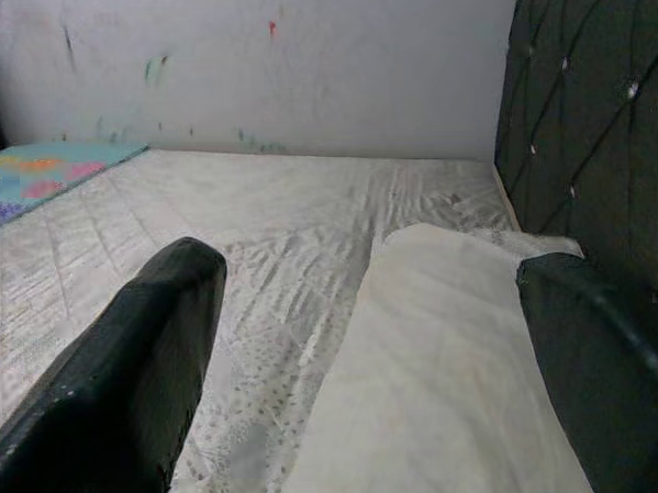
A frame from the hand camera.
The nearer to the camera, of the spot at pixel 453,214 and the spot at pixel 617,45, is the spot at pixel 617,45.
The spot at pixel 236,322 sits 29.2 inches from the camera.
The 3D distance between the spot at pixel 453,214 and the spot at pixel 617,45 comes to 20.8 inches.
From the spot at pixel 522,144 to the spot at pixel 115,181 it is 44.7 inches.
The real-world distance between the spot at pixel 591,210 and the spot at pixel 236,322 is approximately 22.2 inches.
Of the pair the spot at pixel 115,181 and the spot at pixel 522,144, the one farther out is the spot at pixel 115,181.
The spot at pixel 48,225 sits 43.3 inches from the camera.
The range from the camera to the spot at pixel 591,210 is 24.6 inches.
